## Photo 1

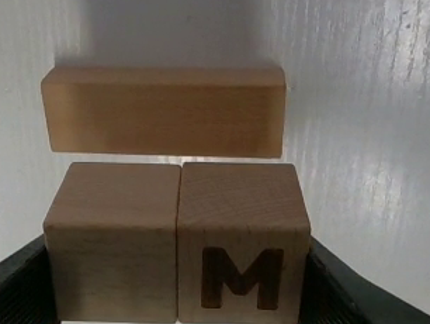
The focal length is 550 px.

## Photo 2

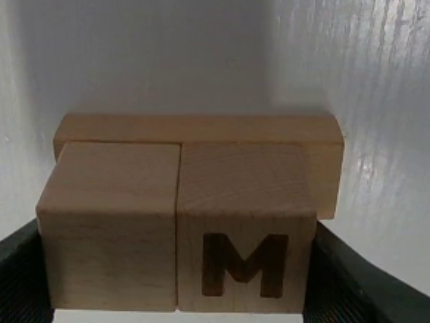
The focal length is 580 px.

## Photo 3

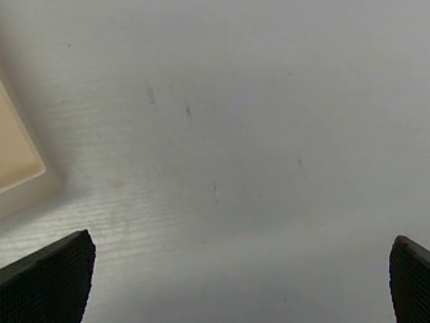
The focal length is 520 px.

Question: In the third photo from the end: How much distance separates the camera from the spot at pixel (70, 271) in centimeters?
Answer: ~12.6cm.

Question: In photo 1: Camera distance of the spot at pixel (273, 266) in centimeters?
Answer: ~12.4cm.

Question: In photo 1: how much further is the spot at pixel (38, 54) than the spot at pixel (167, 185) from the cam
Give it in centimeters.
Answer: ~4.3cm.

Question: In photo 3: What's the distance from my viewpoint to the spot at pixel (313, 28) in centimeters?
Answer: ~39.0cm.

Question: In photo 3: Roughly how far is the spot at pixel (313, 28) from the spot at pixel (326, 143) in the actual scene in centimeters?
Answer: ~8.9cm.

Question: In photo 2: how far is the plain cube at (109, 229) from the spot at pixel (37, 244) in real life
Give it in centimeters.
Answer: ~1.6cm.

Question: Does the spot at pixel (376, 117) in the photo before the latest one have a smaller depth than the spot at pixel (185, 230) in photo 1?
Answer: No.

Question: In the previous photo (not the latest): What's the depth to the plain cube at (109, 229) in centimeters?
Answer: ~12.4cm.

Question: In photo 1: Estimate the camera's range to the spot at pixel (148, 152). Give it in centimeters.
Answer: ~17.9cm.

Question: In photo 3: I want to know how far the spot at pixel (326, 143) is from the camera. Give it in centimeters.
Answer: ~37.3cm.

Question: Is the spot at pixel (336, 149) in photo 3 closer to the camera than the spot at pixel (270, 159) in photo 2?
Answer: No.

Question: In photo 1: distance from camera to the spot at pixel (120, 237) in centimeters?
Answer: ~12.1cm.

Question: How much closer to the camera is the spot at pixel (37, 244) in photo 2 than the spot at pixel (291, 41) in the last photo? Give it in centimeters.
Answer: 26.1cm.

